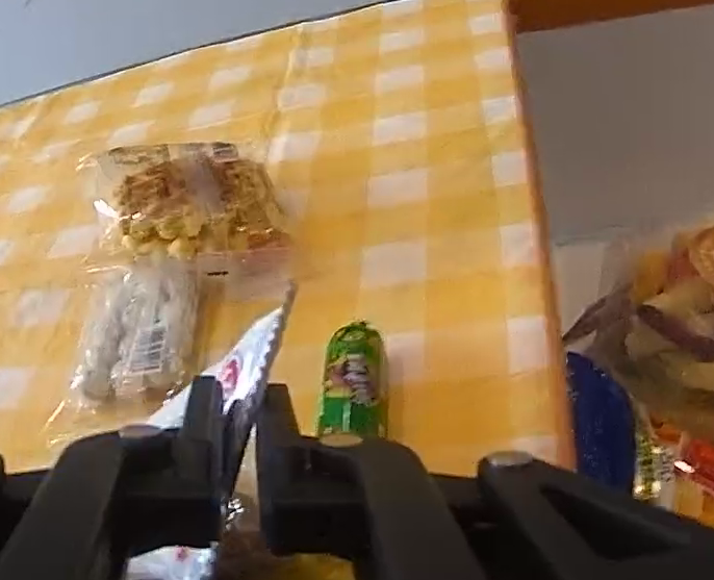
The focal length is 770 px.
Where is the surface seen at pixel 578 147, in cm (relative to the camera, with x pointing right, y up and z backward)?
(8.4, 5.2, -28.2)

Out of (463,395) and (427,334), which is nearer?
(463,395)

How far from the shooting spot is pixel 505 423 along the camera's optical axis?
0.868ft

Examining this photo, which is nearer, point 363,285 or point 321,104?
point 363,285

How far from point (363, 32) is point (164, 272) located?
10.19 inches

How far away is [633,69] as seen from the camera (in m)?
0.258

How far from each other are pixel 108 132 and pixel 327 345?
301 mm

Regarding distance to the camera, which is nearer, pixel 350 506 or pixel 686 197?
pixel 350 506

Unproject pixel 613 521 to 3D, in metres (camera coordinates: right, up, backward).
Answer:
(0.029, -0.026, -0.081)

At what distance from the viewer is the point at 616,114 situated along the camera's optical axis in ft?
0.888

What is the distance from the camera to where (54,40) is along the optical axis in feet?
5.137

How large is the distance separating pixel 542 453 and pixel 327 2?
1.418 metres

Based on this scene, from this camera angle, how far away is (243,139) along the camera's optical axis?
1.480ft

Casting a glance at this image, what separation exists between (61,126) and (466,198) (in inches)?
13.20

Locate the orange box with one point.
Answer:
[543, 161]

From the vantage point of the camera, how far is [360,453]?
0.325ft

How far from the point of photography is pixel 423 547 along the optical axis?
72 mm

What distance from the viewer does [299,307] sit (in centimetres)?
33.4
